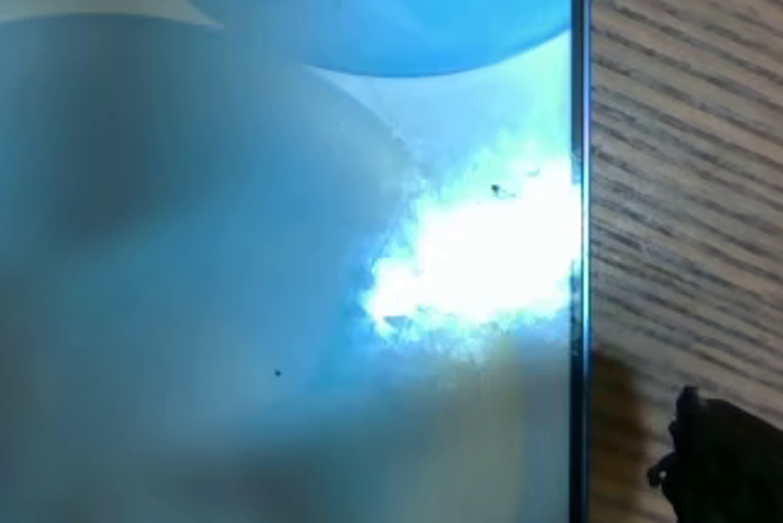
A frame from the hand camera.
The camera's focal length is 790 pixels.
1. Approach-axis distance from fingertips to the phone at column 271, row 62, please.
13 mm
